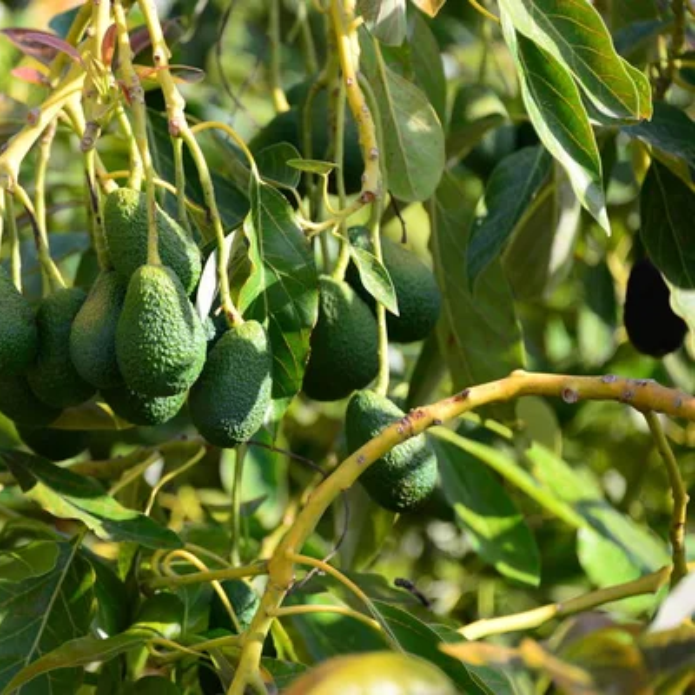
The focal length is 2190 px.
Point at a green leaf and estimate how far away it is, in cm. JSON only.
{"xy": [560, 120], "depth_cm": 161.1}
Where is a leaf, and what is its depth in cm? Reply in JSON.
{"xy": [278, 285], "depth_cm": 161.2}
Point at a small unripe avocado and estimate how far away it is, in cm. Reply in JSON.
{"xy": [158, 334], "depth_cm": 148.5}
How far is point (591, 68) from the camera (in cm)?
162.6
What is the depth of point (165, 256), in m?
1.54
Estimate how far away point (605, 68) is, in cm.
161.9
